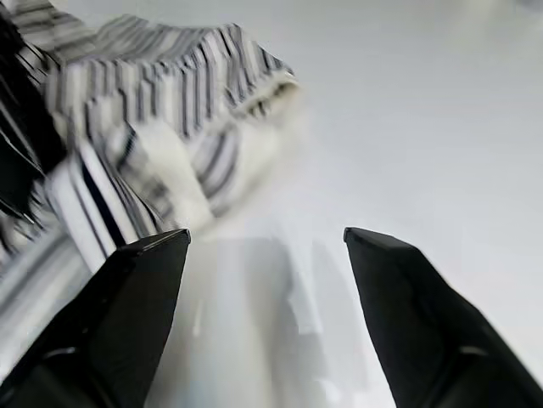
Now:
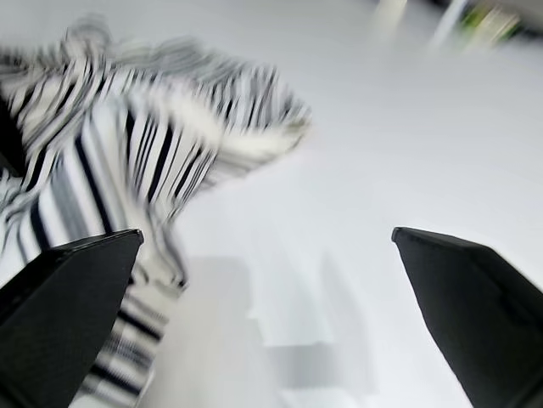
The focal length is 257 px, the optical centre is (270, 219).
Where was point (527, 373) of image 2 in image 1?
on the gripper
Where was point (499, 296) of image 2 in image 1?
on the gripper
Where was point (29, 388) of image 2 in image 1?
on the gripper
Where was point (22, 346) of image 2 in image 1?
on the gripper
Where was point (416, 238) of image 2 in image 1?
on the gripper
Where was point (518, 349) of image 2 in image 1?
on the gripper
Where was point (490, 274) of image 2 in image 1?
on the gripper
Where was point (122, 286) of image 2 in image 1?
on the gripper
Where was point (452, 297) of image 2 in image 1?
on the gripper
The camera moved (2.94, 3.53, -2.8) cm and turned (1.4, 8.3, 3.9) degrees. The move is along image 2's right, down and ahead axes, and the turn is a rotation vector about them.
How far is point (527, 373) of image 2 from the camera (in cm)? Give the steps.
In image 1: it moves with the camera, so can't triangulate
Depth ~ 4.8 cm
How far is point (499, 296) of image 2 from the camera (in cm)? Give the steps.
In image 1: it moves with the camera, so can't triangulate
Depth ~ 5.5 cm
